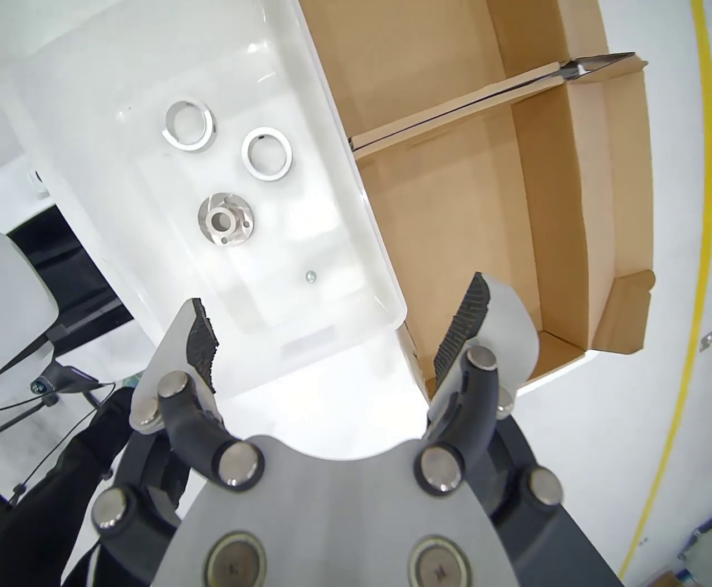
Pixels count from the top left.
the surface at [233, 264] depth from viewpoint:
30.3 cm
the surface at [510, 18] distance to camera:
23.9 cm
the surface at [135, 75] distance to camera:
23.6 cm
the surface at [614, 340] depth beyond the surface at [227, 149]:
5.5 cm
